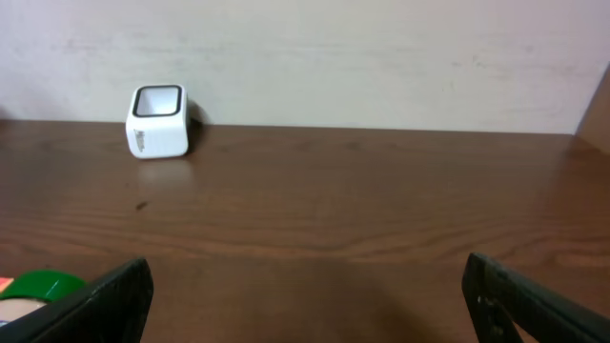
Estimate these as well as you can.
The lateral offset of the green lid from the gripper fingertips is 17.7 cm to the left.
Measured along the approach axis, the fingertips are short of the green lid by 8.4 cm.
